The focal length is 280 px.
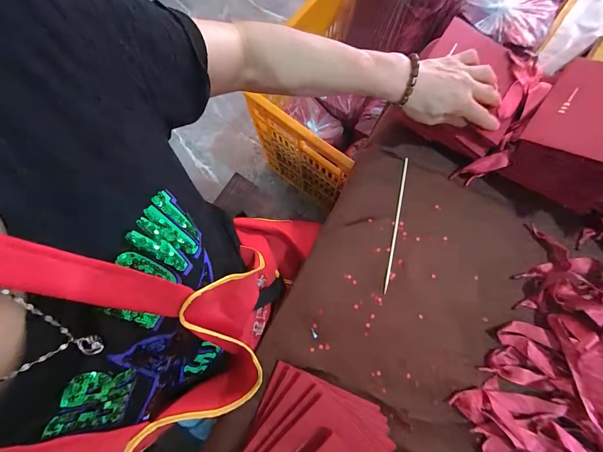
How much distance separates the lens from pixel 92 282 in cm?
15.8

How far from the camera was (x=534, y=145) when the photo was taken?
329 mm

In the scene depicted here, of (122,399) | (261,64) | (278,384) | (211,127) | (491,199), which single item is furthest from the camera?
(211,127)

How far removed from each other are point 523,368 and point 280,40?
0.486 meters

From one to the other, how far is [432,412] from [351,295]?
6.76 inches

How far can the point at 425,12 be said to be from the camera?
0.559 m

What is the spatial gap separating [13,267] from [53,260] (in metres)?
0.015

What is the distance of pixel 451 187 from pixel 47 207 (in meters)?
0.443

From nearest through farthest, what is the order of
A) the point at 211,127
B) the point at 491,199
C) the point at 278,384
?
1. the point at 278,384
2. the point at 491,199
3. the point at 211,127

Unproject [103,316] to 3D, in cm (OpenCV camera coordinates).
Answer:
(-12.0, 5.5, 16.8)

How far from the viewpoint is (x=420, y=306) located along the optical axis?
14.71 inches

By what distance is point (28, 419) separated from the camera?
143 mm

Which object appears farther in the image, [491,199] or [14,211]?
[491,199]

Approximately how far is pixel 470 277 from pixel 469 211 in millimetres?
94

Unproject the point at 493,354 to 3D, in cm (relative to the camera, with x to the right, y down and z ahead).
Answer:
(24.7, 16.5, 35.5)

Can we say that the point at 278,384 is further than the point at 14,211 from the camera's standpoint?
Yes

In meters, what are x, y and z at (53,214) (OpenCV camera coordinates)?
(-0.132, -0.006, 0.147)

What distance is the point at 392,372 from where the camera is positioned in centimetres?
35.6

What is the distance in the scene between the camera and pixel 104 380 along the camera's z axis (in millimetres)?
168

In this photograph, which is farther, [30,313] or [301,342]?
[301,342]

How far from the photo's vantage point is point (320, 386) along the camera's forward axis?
0.322m

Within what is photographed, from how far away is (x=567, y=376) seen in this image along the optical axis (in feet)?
1.081

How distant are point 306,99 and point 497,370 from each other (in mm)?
669
